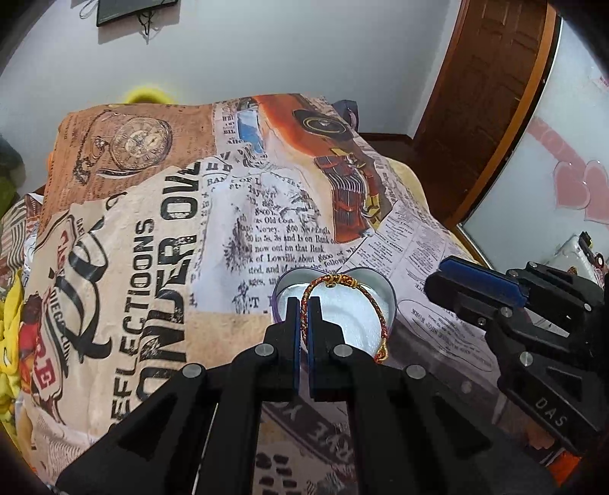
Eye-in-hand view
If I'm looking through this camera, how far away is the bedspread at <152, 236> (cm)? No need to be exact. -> 19
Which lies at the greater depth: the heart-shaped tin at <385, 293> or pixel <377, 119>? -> pixel <377, 119>
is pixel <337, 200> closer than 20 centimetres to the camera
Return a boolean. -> False
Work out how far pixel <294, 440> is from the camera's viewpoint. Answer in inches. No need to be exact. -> 5
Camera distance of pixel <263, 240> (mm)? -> 222
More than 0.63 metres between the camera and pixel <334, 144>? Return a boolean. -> False
